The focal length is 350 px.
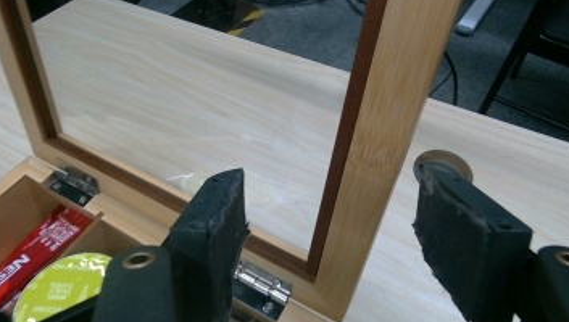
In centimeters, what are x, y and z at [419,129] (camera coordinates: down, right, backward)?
(-3.0, 12.9, -32.9)

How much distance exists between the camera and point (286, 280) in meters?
0.170

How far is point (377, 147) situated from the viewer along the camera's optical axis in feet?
0.373

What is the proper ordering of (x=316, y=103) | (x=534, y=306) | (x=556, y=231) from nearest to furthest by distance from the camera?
(x=534, y=306), (x=556, y=231), (x=316, y=103)

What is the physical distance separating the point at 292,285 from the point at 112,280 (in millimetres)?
120

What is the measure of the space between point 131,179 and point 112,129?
0.586 feet

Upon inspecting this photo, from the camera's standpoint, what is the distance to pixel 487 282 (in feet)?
0.224

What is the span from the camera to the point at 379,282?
9.64 inches

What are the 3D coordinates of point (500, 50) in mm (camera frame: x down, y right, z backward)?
(-439, 858, -1353)

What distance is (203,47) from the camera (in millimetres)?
430

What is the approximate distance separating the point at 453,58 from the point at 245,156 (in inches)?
51.12

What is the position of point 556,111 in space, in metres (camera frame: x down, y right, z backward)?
(-0.168, 0.930, -1.147)

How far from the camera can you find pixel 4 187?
0.227 metres

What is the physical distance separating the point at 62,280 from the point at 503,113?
1316mm

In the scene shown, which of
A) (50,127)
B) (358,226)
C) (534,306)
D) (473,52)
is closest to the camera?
(534,306)

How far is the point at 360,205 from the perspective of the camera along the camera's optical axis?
0.128m

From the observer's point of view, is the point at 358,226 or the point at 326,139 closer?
the point at 358,226

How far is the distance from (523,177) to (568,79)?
1298 mm

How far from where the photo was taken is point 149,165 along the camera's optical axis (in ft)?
1.066

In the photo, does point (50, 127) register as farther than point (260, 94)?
No

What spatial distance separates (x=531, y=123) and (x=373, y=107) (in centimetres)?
128.9

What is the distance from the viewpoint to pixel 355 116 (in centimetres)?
11.3

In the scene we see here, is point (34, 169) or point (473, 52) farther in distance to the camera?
point (473, 52)
